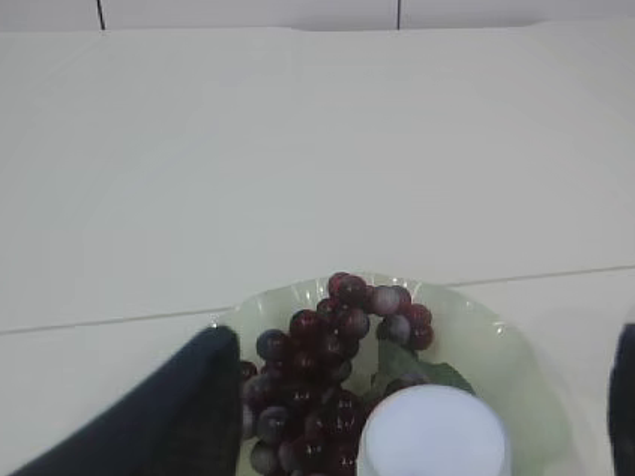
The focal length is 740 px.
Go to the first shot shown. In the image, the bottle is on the right.
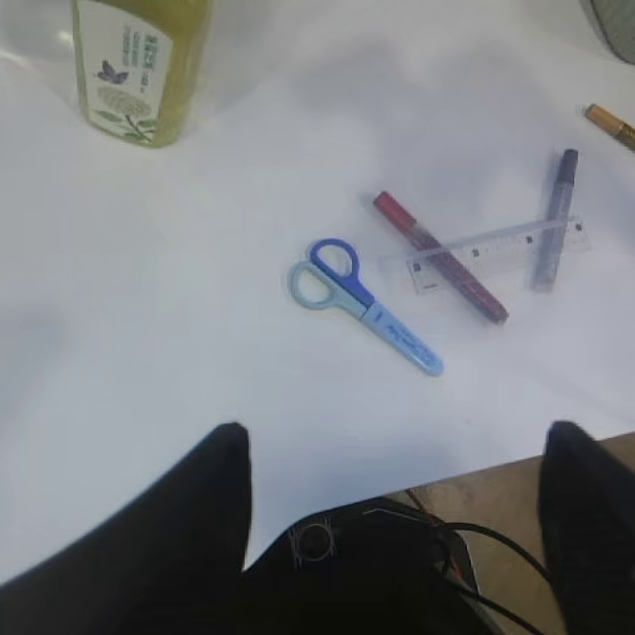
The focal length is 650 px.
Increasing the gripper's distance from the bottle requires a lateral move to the right.
